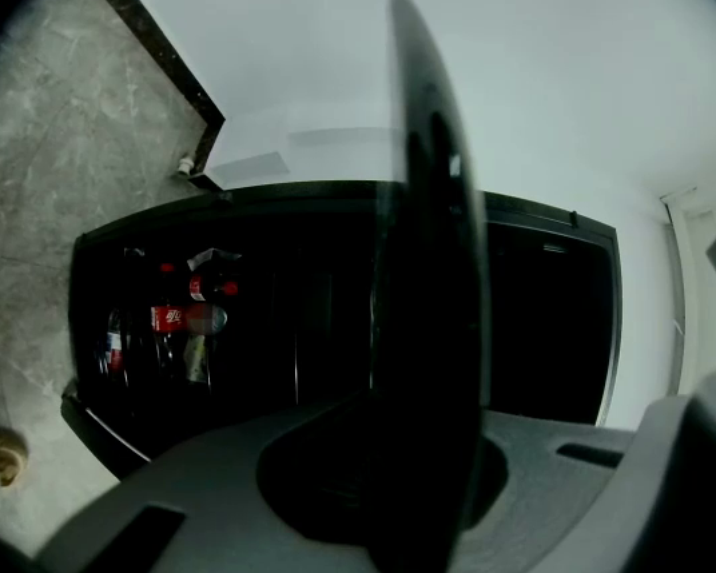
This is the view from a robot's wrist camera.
Of the shelf at pixel (x=331, y=290) and the spot at (x=382, y=115), the one farther from the camera is the spot at (x=382, y=115).
Of the spot at (x=250, y=167) and the spot at (x=510, y=209), the one farther from the camera is the spot at (x=250, y=167).
Of the spot at (x=203, y=199) and the spot at (x=351, y=160), the one farther from the camera is the spot at (x=351, y=160).
Of the spot at (x=307, y=115) and the spot at (x=205, y=381), the one farther from the camera is the spot at (x=307, y=115).
A straight line from the spot at (x=351, y=160) to the shelf at pixel (x=331, y=290) would be 447 millimeters long.
A string stretched from the spot at (x=205, y=381) to the spot at (x=307, y=115) would measure 836 millimeters.
